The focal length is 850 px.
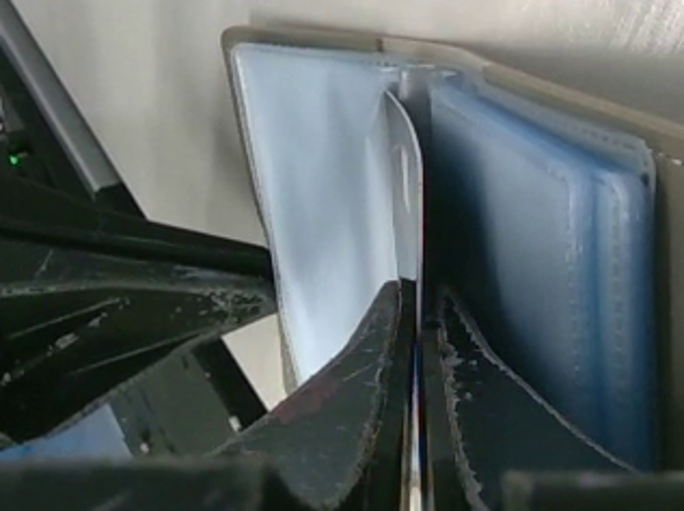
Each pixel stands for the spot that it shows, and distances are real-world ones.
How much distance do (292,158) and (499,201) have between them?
0.075 meters

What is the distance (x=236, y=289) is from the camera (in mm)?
212

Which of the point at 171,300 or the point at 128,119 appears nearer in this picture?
the point at 171,300

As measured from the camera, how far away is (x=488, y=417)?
88mm

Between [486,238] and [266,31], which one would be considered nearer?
[486,238]

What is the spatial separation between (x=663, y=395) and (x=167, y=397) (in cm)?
25.7

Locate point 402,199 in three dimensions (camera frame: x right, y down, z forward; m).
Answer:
(0.012, -0.011, 0.159)

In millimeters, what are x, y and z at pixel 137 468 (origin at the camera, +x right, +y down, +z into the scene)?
(-8, 9, 36)

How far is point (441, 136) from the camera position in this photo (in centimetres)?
14.2

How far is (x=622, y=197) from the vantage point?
0.100 metres

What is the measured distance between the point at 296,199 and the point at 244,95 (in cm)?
2.7

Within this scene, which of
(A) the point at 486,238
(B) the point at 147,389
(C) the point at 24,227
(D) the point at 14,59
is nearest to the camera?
(A) the point at 486,238

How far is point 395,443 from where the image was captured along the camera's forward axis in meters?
0.082

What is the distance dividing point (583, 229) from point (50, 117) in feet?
1.069

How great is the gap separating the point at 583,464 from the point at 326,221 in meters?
0.118

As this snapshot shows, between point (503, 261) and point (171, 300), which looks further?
point (171, 300)

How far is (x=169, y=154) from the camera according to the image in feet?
0.927

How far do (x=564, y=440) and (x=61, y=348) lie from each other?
16.4 cm

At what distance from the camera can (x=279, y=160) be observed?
19.4 centimetres

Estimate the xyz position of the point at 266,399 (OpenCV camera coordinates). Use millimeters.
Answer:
(-23, 45, 273)

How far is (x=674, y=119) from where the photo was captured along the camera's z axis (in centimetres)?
10.9

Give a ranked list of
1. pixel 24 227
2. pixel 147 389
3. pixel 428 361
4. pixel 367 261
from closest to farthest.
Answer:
1. pixel 428 361
2. pixel 367 261
3. pixel 24 227
4. pixel 147 389

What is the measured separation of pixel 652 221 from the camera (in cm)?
10.4
